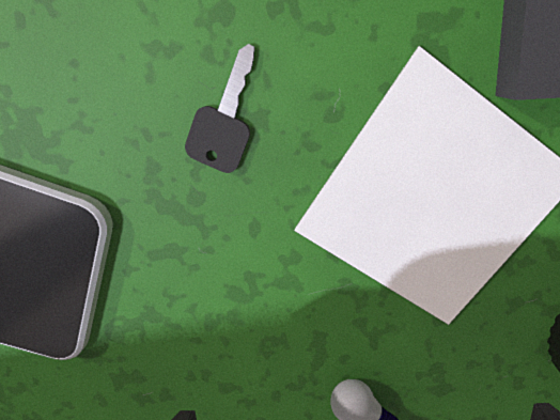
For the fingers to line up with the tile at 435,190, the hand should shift 0.029 meters right.
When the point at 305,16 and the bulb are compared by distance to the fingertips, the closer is the bulb.
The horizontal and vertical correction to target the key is 0.048 meters left and 0.086 meters up.
